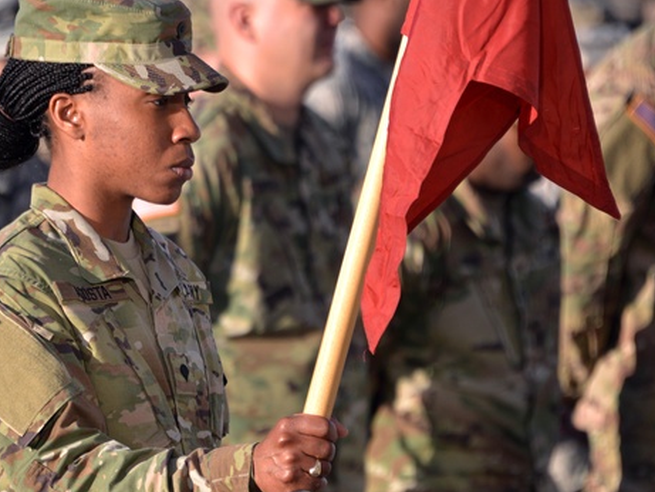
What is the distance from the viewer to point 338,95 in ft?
57.6

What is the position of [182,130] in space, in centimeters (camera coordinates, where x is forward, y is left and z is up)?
(761, 23, 18)

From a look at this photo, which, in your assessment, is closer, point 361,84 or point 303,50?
point 303,50

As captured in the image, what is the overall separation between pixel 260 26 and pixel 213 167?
2.56 ft

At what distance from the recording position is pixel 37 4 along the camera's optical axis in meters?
7.58

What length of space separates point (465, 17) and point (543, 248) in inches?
168

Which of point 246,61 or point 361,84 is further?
point 361,84

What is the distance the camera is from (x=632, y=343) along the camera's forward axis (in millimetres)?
12743

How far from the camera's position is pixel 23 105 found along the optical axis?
25.0 ft

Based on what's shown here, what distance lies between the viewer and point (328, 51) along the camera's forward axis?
1251 cm

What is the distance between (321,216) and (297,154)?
0.17 metres

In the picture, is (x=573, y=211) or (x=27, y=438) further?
(x=573, y=211)

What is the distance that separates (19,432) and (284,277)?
4.61m

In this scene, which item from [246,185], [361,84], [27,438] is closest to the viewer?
[27,438]

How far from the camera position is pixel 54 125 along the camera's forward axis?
7.65 meters

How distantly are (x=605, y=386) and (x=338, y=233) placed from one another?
1010 millimetres

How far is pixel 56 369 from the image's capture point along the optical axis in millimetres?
7190

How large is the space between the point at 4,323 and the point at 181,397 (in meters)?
0.56

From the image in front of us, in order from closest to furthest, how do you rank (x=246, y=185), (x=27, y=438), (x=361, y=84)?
(x=27, y=438), (x=246, y=185), (x=361, y=84)

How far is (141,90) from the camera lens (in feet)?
24.6

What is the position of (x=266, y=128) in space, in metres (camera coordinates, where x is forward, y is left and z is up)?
(11.99, 0.15, 0.29)

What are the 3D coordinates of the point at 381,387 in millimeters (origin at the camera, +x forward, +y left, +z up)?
(12133, -136, -356)

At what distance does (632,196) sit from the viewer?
12426 millimetres
